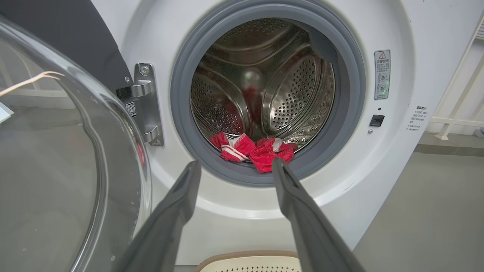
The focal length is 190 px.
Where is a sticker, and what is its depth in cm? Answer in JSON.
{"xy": [382, 55], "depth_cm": 27.8}
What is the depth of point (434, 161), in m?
1.120
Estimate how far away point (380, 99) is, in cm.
31.0
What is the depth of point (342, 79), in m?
0.310
